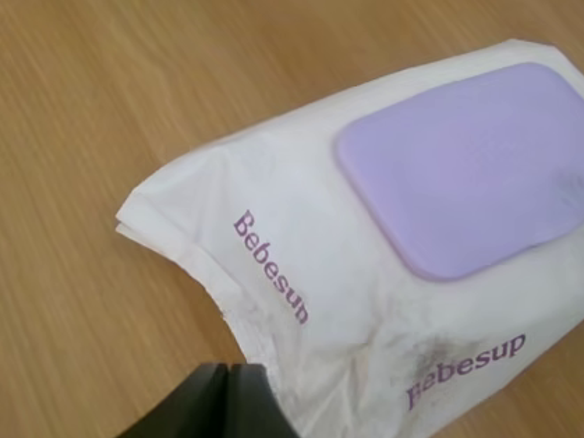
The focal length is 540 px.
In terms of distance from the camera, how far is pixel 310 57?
1.019 feet

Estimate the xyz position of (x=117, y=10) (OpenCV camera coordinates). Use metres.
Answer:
(-0.096, -0.115, 0.301)

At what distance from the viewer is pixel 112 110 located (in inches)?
10.55

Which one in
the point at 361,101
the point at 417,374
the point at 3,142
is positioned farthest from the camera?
the point at 3,142

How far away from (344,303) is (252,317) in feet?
0.13

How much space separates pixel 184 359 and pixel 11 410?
6.6 cm

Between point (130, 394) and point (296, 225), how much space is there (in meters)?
0.10

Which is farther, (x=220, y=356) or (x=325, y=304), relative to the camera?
(x=220, y=356)

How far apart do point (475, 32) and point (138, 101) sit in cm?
21.6

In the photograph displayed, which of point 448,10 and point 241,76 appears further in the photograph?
point 448,10

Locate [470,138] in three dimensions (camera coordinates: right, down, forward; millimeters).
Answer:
(64, -29, 196)

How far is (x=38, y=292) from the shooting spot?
219mm

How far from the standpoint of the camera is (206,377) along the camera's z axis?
11.2 cm

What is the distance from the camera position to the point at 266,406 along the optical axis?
98 millimetres

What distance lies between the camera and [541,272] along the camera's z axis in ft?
0.60

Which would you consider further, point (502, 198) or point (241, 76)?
point (241, 76)

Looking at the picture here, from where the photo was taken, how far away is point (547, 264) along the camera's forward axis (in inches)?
7.22

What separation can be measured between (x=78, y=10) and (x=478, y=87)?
0.705 feet

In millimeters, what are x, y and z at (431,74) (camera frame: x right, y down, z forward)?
(55, -57, 218)

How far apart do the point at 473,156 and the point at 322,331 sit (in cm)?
8.2

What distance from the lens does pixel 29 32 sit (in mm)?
283

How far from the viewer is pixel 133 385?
0.683ft

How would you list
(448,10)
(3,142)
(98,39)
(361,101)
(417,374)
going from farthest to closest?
(448,10) → (98,39) → (3,142) → (361,101) → (417,374)
